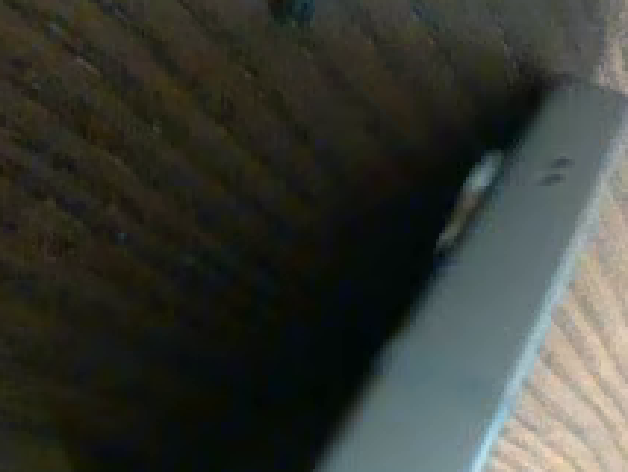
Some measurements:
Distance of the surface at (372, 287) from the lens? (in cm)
10.0
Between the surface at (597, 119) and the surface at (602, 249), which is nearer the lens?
surface at (597, 119)
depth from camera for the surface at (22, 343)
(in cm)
7.4
